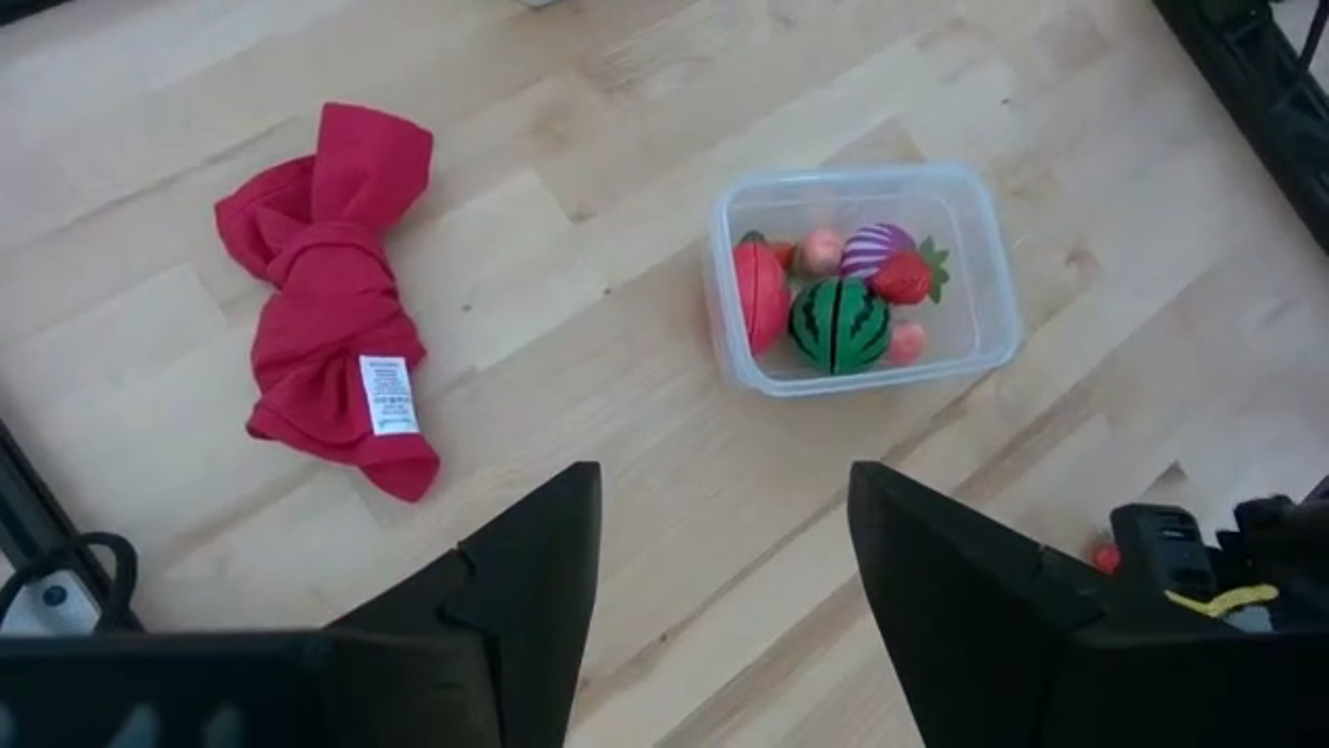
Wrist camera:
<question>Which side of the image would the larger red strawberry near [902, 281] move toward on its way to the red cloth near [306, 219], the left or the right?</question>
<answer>Left</answer>
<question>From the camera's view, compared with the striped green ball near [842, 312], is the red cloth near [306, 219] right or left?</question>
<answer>Left</answer>
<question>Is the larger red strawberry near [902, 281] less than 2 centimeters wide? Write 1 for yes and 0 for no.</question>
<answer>0</answer>
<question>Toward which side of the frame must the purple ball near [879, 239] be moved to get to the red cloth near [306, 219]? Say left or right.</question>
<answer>Left</answer>
